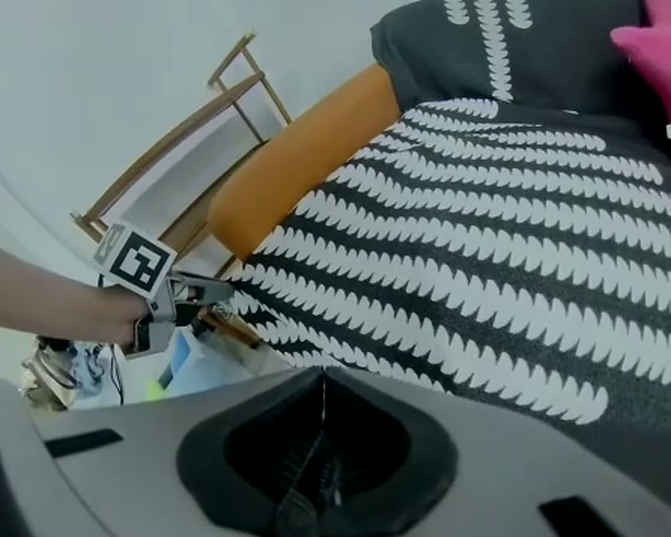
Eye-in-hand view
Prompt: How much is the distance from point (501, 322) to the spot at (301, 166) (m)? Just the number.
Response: 0.345

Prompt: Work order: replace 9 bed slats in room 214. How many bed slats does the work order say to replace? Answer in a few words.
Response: 9 bed slats

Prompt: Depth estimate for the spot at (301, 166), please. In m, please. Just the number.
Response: 0.347

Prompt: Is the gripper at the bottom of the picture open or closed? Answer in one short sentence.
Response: It's hard to tell from this view whether the gripper is open or closed.

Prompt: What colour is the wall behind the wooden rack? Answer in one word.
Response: White

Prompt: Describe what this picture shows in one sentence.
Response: A wide-angle view of a bed with a dark, white leaf-patterned cover and an orange-brown edge, with a wooden rack beside it and an arm on the left wearing a device with a square black-and-white marker.

